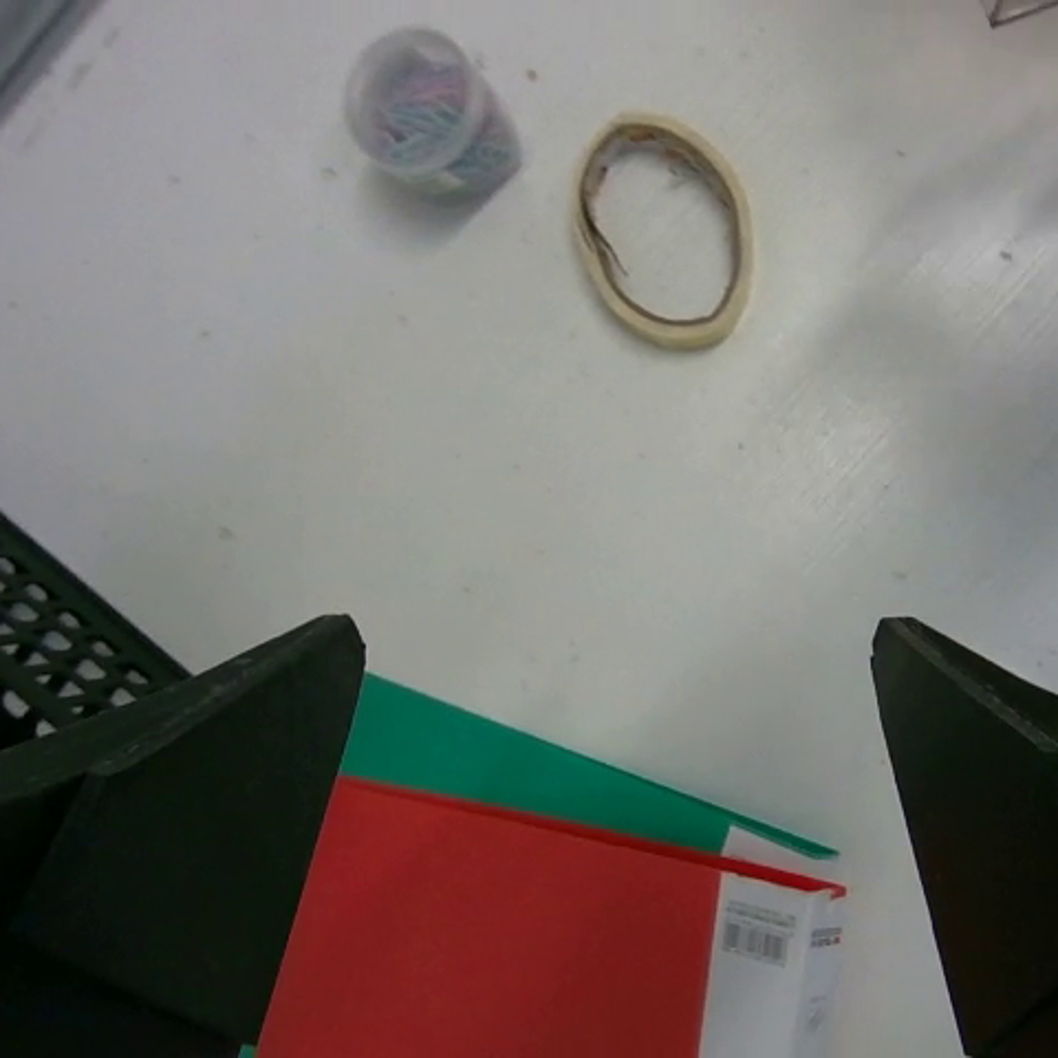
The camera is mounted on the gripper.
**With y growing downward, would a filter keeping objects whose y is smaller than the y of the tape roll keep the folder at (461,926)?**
no

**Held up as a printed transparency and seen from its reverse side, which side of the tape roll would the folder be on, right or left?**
right

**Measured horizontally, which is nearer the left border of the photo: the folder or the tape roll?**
the folder

